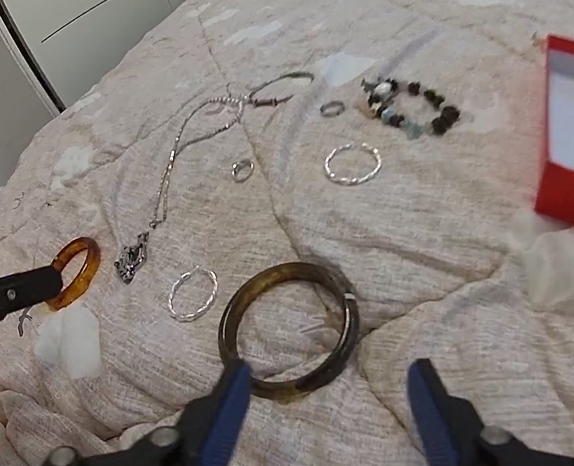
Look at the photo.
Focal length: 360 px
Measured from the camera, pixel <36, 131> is 95.1 cm away.
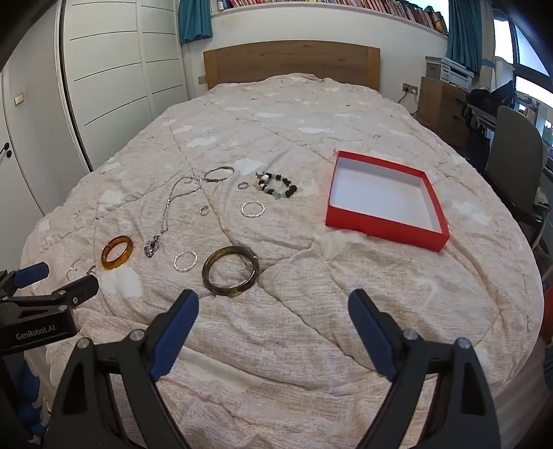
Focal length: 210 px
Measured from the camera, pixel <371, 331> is 7.7 cm away.
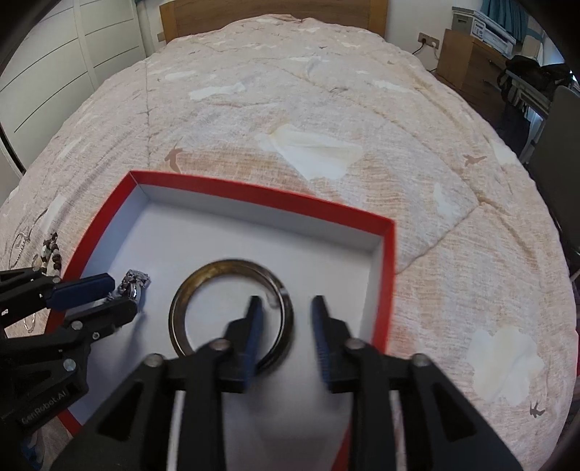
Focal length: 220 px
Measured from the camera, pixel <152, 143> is 22.5 cm away.
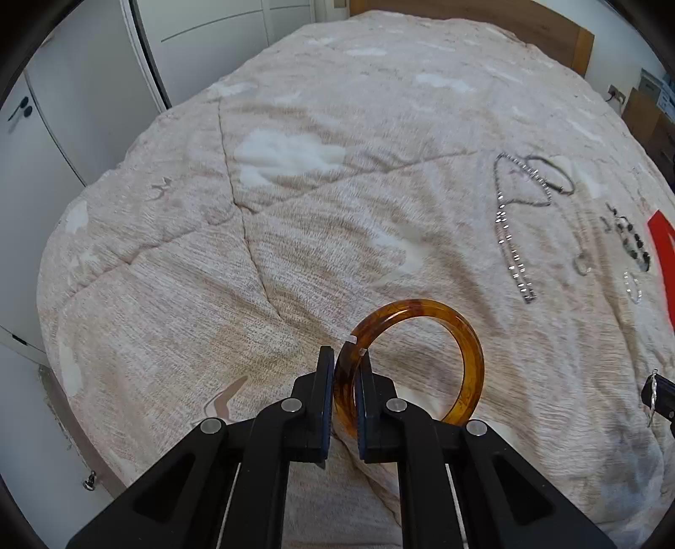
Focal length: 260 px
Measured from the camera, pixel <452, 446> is 6.3 cm away.
